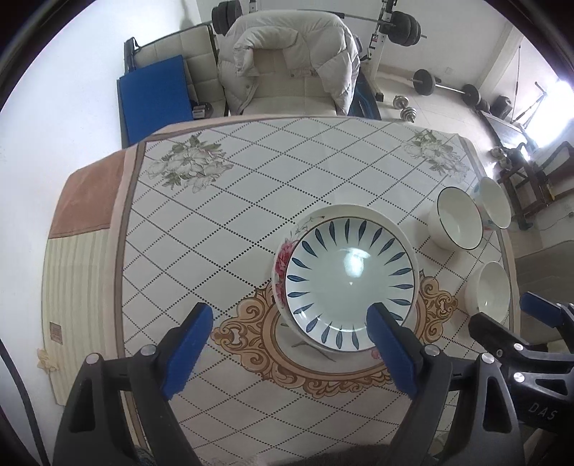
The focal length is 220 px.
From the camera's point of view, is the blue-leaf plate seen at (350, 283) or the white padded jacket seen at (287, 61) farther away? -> white padded jacket
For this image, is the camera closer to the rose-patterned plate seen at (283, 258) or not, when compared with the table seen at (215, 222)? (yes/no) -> Yes
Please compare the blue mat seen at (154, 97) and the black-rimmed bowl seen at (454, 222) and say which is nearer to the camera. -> black-rimmed bowl
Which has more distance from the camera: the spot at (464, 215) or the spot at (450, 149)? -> spot at (450, 149)
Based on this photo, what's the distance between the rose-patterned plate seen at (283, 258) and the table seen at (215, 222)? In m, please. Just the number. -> 0.14
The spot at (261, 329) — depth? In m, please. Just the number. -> 0.29
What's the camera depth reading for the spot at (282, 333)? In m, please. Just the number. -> 0.29
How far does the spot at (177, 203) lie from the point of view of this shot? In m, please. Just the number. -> 0.35
